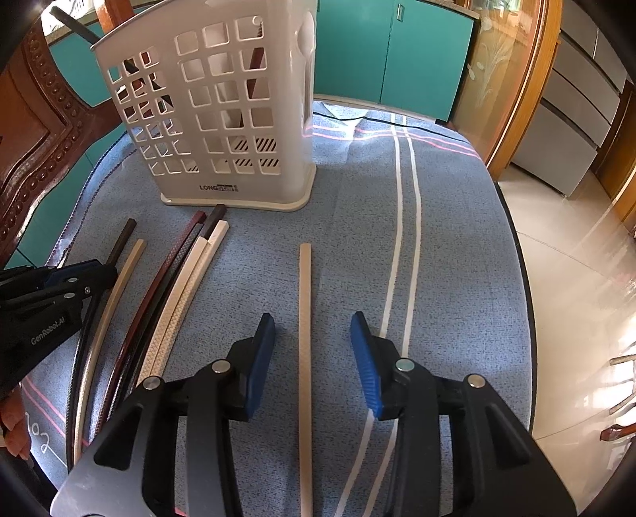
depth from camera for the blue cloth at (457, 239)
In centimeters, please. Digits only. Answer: 15.1
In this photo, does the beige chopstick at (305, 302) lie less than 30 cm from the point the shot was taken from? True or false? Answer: true
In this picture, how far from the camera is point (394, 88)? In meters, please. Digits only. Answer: 1.119
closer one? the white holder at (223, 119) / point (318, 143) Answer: white holder at (223, 119)
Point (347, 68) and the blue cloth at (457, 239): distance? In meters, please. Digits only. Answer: 1.423
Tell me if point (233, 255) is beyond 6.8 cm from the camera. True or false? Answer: true
